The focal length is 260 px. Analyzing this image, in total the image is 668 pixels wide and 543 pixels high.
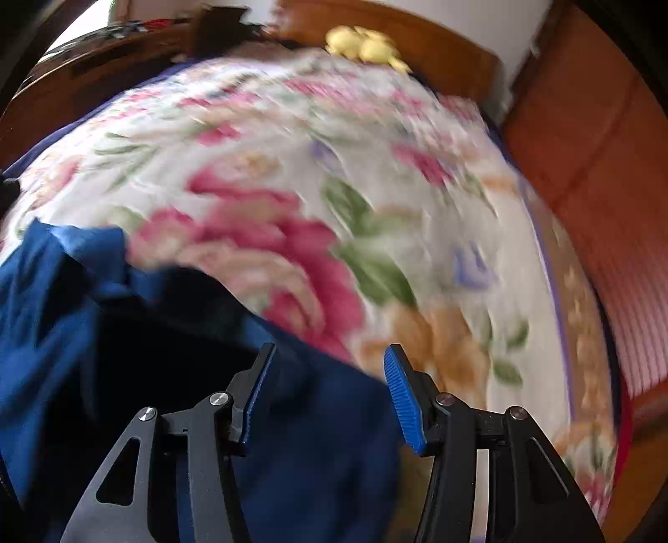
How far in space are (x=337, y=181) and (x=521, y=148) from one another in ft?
3.645

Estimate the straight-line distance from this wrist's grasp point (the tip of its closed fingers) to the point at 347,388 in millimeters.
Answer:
82

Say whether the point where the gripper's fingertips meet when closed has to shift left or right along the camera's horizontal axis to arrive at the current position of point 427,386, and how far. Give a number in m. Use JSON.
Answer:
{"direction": "right", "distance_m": 0.034}

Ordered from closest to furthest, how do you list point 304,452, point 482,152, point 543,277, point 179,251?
point 304,452 → point 179,251 → point 543,277 → point 482,152

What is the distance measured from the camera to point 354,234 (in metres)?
0.318

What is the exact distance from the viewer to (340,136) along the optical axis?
472 mm

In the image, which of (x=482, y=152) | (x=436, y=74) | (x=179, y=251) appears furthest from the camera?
(x=436, y=74)

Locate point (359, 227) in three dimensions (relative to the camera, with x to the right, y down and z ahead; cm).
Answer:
(3.9, -6.6, 32.6)

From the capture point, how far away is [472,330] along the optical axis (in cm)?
27.7

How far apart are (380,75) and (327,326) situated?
118.6cm

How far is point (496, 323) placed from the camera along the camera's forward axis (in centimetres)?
28.9

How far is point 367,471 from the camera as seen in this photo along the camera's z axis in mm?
157

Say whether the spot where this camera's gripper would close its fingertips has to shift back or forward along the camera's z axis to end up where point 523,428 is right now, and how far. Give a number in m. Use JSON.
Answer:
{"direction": "back", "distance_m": 0.076}

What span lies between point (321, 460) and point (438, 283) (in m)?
0.241

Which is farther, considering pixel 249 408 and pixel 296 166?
pixel 296 166

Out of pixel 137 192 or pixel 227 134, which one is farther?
pixel 227 134

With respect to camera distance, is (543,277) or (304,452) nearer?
(304,452)

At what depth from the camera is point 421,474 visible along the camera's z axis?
0.547 feet

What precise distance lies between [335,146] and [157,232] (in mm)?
337

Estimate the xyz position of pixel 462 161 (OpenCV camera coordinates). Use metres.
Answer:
(0.334, -0.292, 0.542)

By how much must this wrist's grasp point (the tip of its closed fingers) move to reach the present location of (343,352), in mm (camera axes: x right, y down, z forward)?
(13, 32, 106)

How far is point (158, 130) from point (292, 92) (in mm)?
408

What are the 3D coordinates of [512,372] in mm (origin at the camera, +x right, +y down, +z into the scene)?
(233, 120, 253)

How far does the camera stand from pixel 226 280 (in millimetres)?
245

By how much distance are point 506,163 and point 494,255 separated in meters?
0.526

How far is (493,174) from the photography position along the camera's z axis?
0.514m

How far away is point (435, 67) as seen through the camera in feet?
3.342
